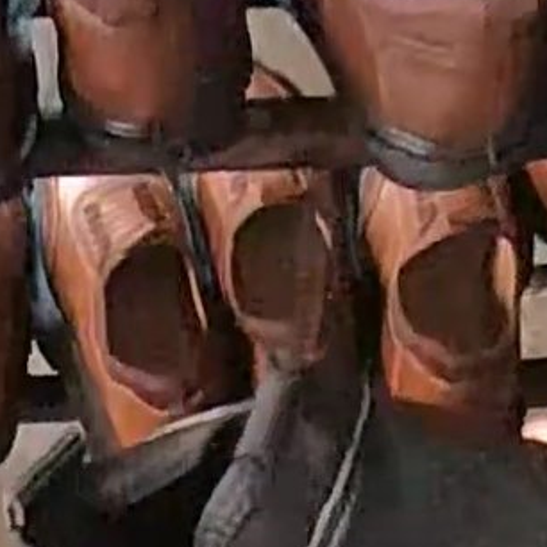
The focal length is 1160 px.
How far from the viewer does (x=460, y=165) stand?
0.532m

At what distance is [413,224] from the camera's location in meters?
0.783

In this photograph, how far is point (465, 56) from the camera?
0.486 meters

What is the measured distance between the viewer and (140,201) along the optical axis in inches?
31.51

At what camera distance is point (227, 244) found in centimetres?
76.0

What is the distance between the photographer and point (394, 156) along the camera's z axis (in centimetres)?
54.4

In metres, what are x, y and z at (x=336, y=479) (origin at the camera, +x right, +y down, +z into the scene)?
(0.012, 0.039, 0.219)

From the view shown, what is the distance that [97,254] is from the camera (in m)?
0.762

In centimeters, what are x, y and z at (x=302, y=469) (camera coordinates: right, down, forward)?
(0.6, 3.7, 21.7)

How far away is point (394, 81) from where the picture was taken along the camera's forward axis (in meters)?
0.520

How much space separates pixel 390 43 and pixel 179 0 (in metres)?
0.094

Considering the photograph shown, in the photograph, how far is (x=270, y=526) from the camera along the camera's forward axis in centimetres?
21.6

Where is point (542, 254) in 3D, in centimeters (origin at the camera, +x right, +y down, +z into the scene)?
(20.3, -1.3, 89.4)
